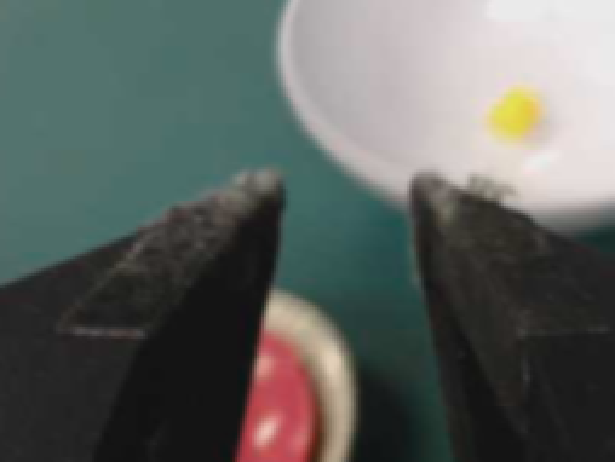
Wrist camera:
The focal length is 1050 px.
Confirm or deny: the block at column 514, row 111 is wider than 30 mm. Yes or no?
No

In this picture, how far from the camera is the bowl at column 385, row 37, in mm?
373 mm

